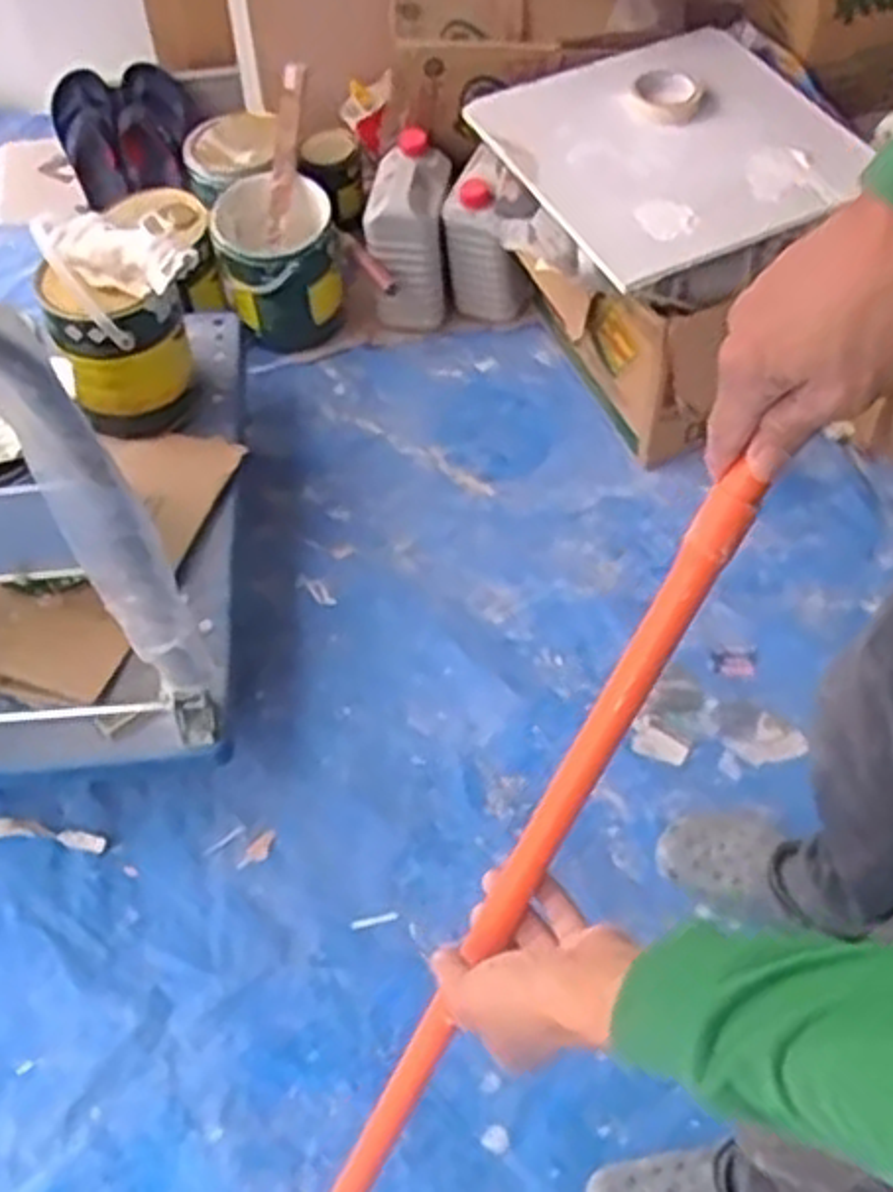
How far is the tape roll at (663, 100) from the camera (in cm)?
146.6
